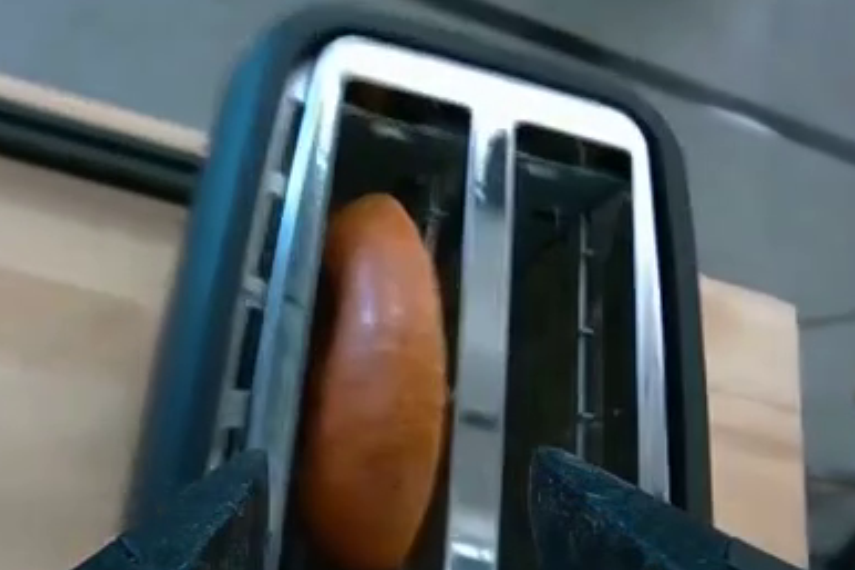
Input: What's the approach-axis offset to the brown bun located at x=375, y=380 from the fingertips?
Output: 4.4cm.
